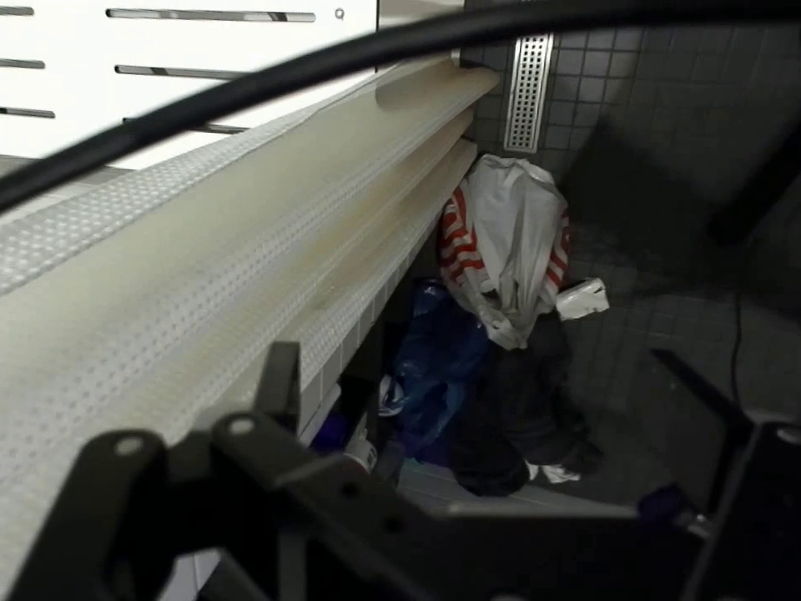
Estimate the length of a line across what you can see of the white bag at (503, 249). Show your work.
Real size ≈ 39.3 cm
Edges: (464, 306), (552, 180)
Size in the image = √((552 - 464)² + (306 - 180)²) = 154 px
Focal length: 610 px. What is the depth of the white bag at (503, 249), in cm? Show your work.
Depth = focal length · real size / size in the image = 610 · 39.3 / 154 = 155.7 cm
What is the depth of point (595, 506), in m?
1.986
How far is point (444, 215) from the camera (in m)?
1.656
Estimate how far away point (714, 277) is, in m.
1.554
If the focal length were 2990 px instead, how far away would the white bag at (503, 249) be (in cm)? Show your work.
Depth = focal length · real size / size in the image = 2990 · 39.3 / 154 = 763.0 cm
